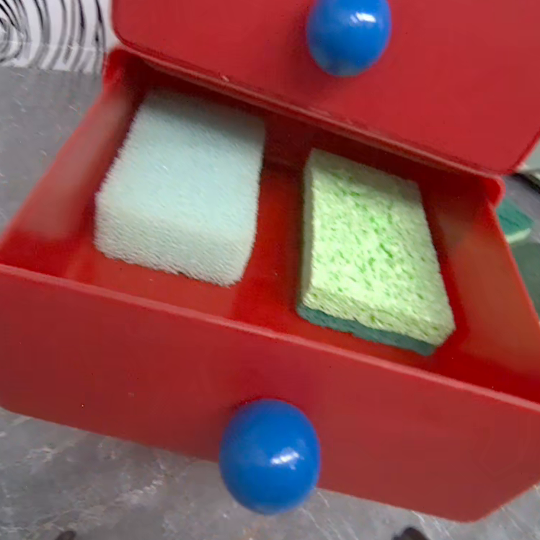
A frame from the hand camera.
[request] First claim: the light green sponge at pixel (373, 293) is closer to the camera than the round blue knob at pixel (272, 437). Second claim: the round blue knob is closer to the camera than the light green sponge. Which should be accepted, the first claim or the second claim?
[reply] the second claim
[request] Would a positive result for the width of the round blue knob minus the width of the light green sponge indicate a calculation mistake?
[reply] yes
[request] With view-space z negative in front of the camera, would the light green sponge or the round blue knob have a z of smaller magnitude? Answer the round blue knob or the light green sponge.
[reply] the round blue knob
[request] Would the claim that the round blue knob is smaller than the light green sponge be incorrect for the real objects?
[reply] no
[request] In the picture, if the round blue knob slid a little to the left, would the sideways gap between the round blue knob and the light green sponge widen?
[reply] yes
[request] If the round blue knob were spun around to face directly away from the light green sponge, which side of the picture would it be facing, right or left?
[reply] left
